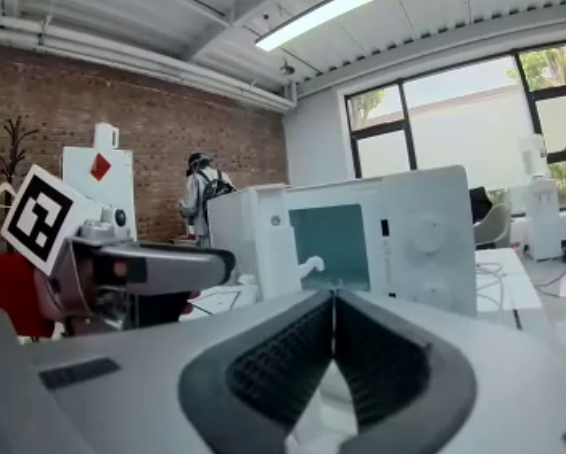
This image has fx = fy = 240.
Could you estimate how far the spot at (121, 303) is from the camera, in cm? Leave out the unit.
21.5
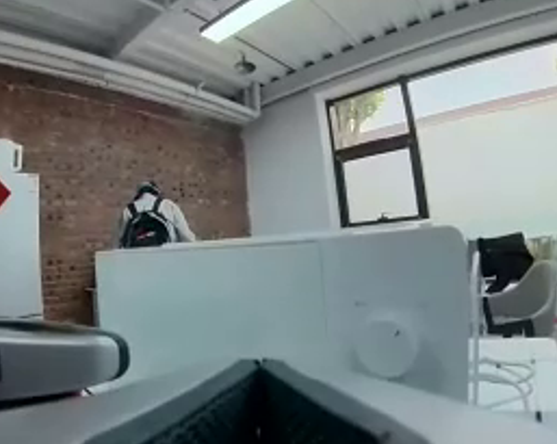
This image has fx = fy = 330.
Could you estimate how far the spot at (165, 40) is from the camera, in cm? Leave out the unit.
256.2
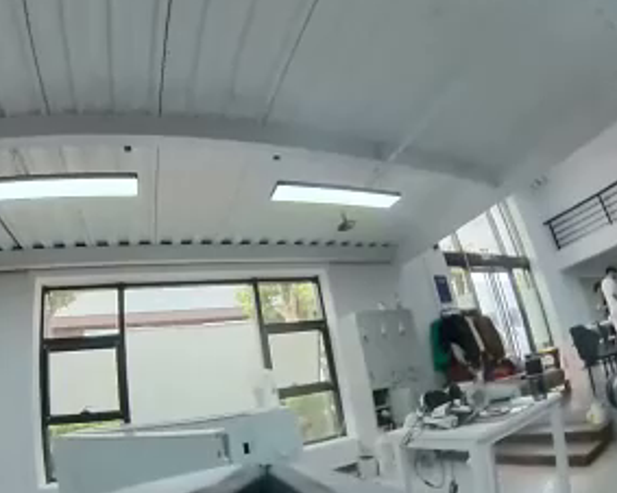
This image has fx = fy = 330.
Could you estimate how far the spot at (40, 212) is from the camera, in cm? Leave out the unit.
240.5
